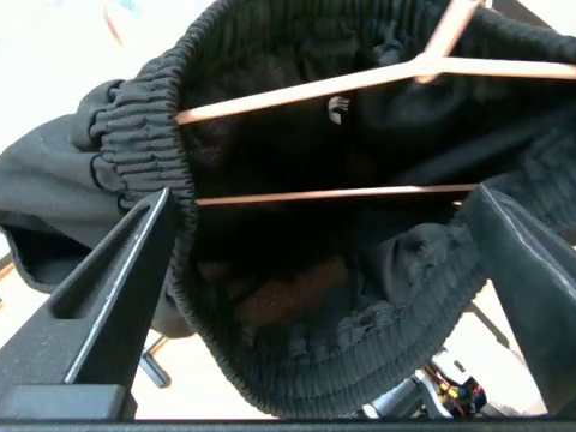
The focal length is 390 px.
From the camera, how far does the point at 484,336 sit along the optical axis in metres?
0.886

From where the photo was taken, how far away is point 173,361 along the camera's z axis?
3.977 ft

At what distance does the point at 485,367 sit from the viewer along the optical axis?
84.2 cm

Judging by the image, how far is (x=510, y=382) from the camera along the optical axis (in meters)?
0.807

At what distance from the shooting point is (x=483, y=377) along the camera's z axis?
843mm
